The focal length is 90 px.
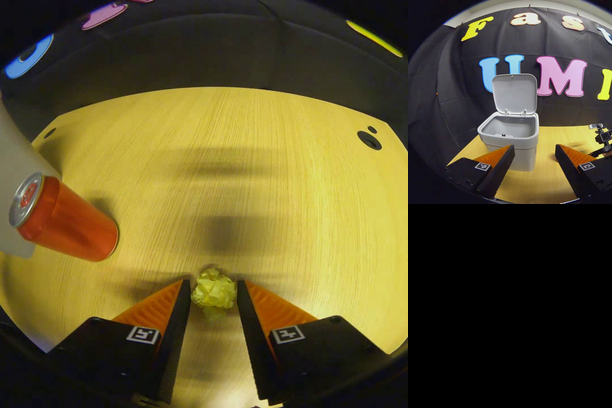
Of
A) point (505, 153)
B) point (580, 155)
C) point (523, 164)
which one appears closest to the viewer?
point (580, 155)

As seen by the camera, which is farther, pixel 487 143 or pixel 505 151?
pixel 487 143

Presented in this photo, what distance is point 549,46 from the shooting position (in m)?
0.447

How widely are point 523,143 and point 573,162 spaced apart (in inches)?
7.25

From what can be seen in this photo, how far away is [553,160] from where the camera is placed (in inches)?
14.00

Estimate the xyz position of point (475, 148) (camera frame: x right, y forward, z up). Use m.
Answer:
(-0.267, 0.519, -0.351)

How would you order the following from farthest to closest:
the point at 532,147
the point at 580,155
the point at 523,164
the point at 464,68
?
the point at 464,68, the point at 523,164, the point at 532,147, the point at 580,155

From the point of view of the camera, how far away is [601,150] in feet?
0.548

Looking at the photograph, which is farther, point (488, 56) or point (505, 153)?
point (488, 56)

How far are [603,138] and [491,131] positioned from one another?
50.7 centimetres

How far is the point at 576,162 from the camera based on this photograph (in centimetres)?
5.8

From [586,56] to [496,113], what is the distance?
71.6cm

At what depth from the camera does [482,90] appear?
705mm

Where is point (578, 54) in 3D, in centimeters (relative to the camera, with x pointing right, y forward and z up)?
(42.4, 39.6, 38.1)

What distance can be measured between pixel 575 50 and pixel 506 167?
0.722 meters

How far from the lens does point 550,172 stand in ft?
0.916

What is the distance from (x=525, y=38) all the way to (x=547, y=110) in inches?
25.03

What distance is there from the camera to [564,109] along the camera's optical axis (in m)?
0.598

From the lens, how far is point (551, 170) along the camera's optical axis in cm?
29.0

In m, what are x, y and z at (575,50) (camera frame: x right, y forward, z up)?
(0.396, 0.394, 0.416)

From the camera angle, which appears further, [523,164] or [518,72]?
[518,72]

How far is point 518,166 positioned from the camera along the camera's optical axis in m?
0.310

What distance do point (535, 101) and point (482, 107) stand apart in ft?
1.801
